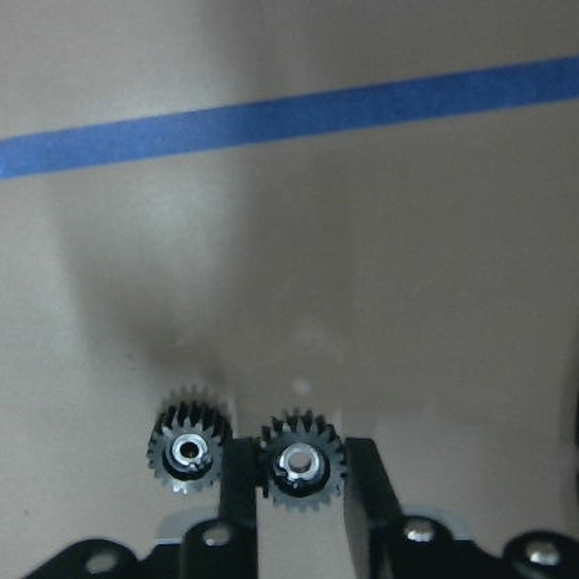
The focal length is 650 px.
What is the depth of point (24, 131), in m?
0.162
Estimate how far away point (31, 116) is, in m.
0.161
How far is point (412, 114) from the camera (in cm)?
15.9
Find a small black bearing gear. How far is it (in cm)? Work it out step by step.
Position in the image: (191, 432)
Opposite edges: (175, 492), (198, 403)
Span in the image = √((198 - 175)² + (492 - 403)²) = 92 px
Actual span ≈ 2.3 cm
Depth = focal length × actual span / span in the image = 650 × 2.3 / 92 = 16.2 cm
